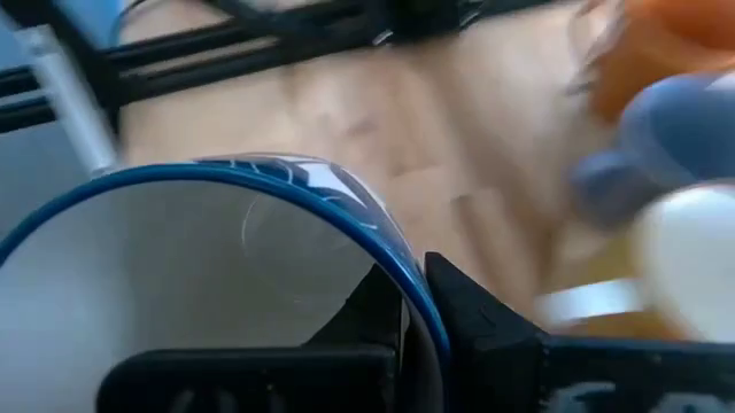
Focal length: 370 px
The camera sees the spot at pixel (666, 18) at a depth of 28.1 centimeters.
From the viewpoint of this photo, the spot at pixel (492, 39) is 44.9 centimeters away.
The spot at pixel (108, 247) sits 8.9 centimeters from the camera.
